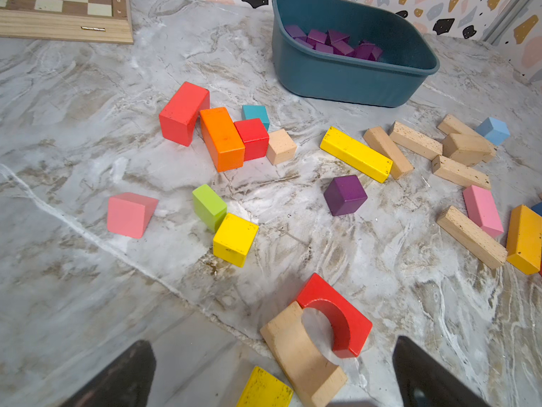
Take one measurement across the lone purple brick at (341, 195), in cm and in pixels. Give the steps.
Actual size ~ 3.9 cm
Endpoints: (327, 203), (362, 186)
Size in the image = sqrt((362 - 327)**2 + (203 - 186)**2) = 39 px
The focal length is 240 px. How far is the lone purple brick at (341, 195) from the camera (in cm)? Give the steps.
Distance from the camera = focal length * actual size / size in the image = 240 * 3.9 / 39 = 24.0 cm
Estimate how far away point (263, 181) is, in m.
0.26
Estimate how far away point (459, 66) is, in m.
0.52
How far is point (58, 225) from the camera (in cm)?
19.7
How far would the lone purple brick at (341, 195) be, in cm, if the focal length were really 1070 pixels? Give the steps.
Distance from the camera = focal length * actual size / size in the image = 1070 * 3.9 / 39 = 107.0 cm
